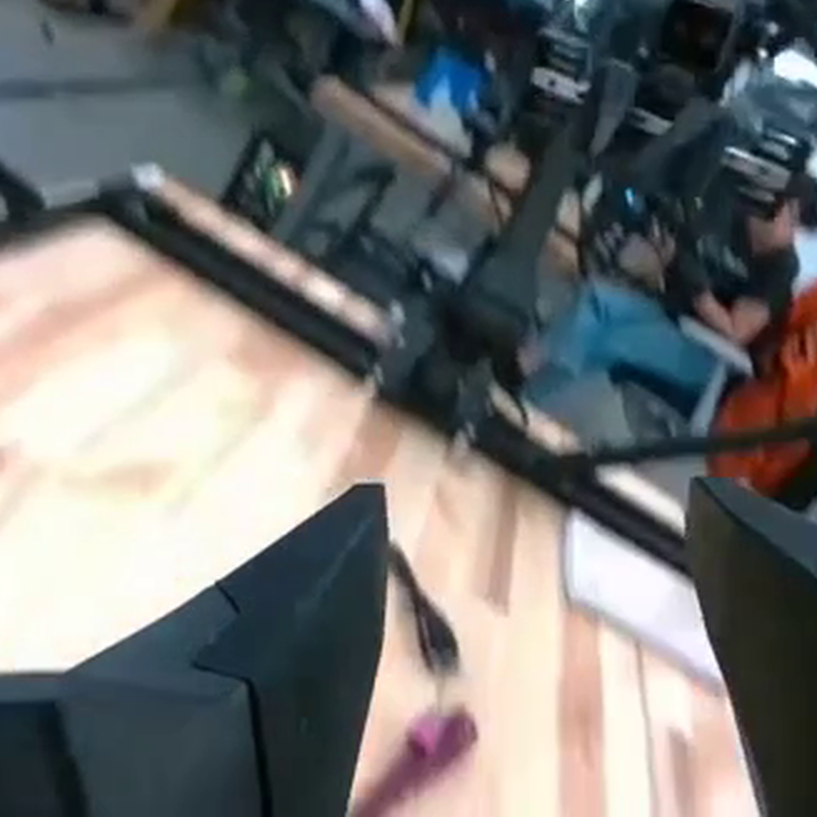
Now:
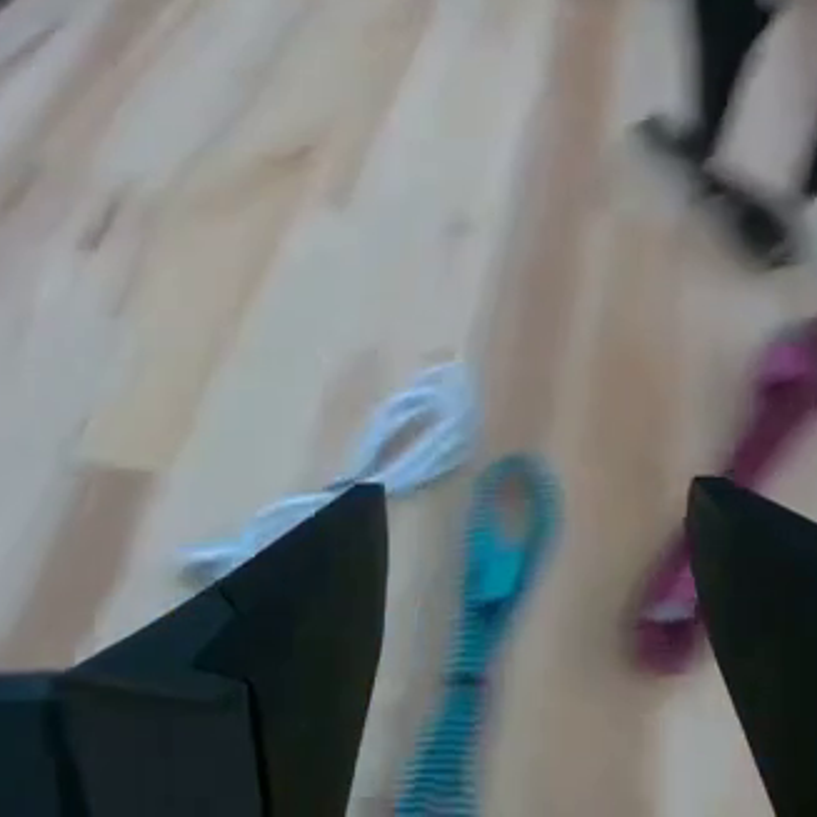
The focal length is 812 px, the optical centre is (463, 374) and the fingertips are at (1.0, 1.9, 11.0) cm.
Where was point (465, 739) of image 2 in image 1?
out of view
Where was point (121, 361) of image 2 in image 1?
out of view
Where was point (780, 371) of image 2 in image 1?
[425, 735]
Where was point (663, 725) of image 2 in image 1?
out of view
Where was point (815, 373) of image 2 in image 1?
[443, 745]
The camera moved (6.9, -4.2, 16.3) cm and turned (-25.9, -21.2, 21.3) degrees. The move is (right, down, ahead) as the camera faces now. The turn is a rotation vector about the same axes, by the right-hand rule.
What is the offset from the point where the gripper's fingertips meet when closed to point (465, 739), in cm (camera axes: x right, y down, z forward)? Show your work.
In image 1: out of view, so can't triangulate
Estimated depth ~ 23.7 cm
Right of the camera = (x - centre x) * depth / focal length = (465 - 463) * 23.7 / 812 = 0.1 cm
Down from the camera = (y - centre y) * depth / focal length = (739 - 374) * 23.7 / 812 = 10.7 cm
Offset = (right, down, depth) - fingertips = (0.1, 10.7, 23.7) - (1.0, 1.9, 11.0) = (-0.9, 8.8, 12.7) cm
Between the fingers? no
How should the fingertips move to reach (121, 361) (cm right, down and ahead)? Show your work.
In image 1: out of view, so can't triangulate
Estimated depth ~ 31.4 cm
Right of the camera = (x - centre x) * depth / focal length = (121 - 463) * 31.4 / 812 = -13.2 cm
Down from the camera = (y - centre y) * depth / focal length = (361 - 374) * 31.4 / 812 = -0.5 cm
Offset = (right, down, depth) - fingertips = (-13.2, -0.5, 31.4) - (1.0, 1.9, 11.0) = (-14.2, -2.4, 20.4) cm
Between the fingers? no
